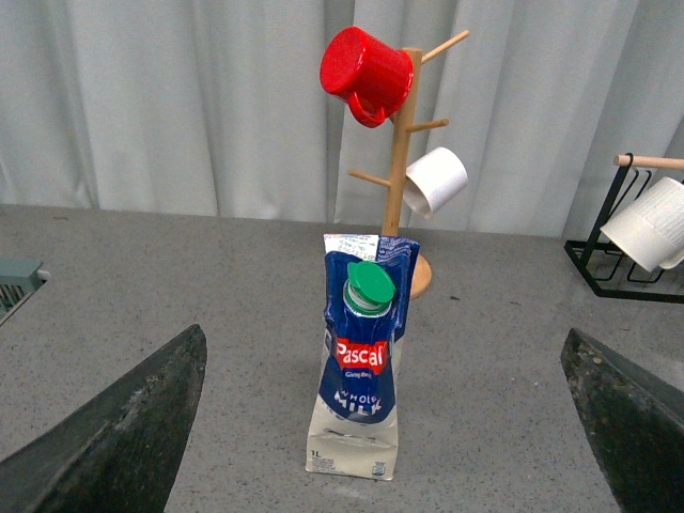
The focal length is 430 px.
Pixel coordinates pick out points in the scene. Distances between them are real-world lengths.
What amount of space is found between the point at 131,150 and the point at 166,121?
0.079 metres

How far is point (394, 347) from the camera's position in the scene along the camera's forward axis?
0.269 m

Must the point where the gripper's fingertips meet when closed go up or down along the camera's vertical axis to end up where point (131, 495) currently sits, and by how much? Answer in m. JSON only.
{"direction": "down", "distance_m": 0.018}

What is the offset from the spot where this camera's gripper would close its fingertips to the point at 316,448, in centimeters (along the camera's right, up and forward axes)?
(-2.9, -12.6, 23.7)

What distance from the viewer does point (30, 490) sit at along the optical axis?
0.183 feet

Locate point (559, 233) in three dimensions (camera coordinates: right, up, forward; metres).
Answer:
(0.372, 0.051, 0.725)

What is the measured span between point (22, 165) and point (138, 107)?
23.3 cm

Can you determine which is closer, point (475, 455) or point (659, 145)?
point (475, 455)

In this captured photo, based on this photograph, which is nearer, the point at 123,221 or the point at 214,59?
the point at 214,59

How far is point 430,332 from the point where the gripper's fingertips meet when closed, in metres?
0.425

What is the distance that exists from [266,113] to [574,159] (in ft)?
1.549

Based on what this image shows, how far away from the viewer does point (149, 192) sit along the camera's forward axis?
70.0 cm

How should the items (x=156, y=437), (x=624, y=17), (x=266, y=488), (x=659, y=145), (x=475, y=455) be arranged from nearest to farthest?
(x=156, y=437) → (x=266, y=488) → (x=475, y=455) → (x=624, y=17) → (x=659, y=145)

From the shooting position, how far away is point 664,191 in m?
0.518

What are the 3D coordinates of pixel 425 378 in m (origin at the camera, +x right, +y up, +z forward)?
(0.089, -0.122, 0.452)

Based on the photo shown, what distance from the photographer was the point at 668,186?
0.518 m

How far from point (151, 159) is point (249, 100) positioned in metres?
0.187

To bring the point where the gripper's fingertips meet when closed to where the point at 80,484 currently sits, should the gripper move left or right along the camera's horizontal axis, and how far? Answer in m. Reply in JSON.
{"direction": "left", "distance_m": 0.045}

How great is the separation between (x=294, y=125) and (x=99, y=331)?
1.239ft

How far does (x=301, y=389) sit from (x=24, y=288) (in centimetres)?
40.5

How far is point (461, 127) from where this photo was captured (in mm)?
622

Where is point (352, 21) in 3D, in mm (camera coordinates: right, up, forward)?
(14, 325, 569)

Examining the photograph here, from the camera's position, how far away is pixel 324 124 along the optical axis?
630 mm

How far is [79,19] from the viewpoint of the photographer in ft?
1.842

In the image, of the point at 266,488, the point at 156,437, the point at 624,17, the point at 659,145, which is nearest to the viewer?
the point at 156,437

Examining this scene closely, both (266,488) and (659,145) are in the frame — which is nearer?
(266,488)

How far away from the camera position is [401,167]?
0.507 meters
